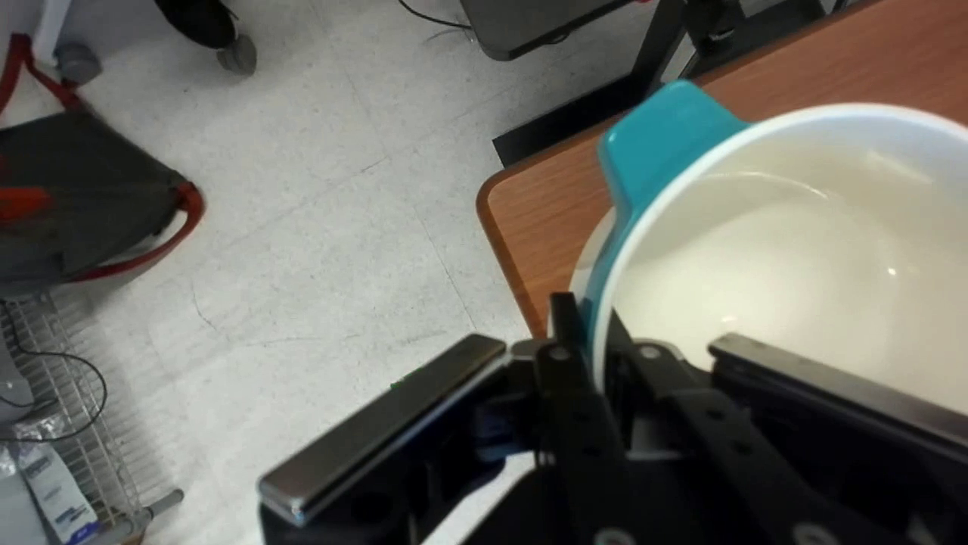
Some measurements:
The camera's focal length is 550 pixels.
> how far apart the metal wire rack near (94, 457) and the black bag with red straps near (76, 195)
Roughly 481 mm.
